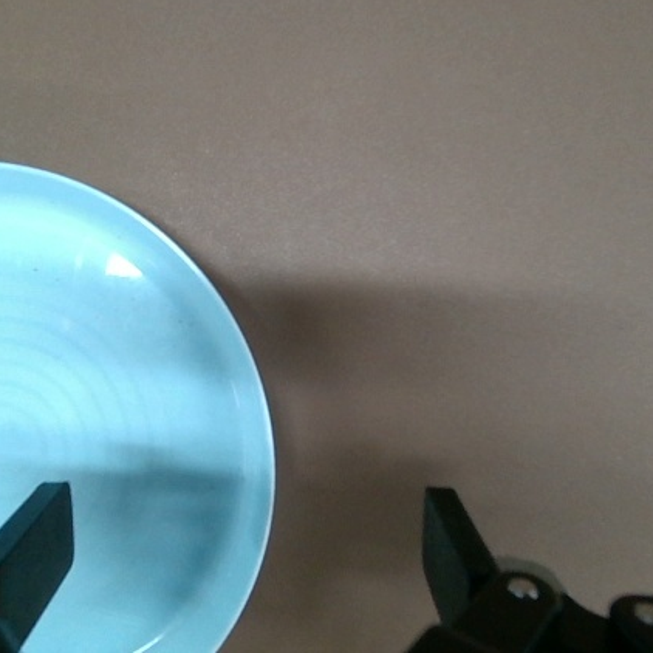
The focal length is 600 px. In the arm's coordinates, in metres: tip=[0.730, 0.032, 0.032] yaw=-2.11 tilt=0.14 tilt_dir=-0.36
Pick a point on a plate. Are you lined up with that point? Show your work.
Plate: pixel (5, 335)
Spot straight below the gripper: (260, 475)
Offset right in the image ~ -0.084 m
Offset up in the image ~ 0.045 m
Image right, in the arm's axes = (cos(yaw), sin(yaw)) = (cos(-2.11), sin(-2.11)) = (-0.513, -0.858)
Image up, in the arm's axes = (-sin(yaw), cos(yaw)) = (0.858, -0.513)
Move = offset right * image right + offset up * image up = -0.084 * (-0.513, -0.858) + 0.045 * (0.858, -0.513) = (0.082, 0.049) m
New position = tip + move = (0.730, 0.032) + (0.082, 0.049) = (0.812, 0.081) m
Length of the move = sqrt(0.082**2 + 0.049**2) = 0.096 m
Lined up (within 0.02 m)? 0.096 >= 0.02, so no
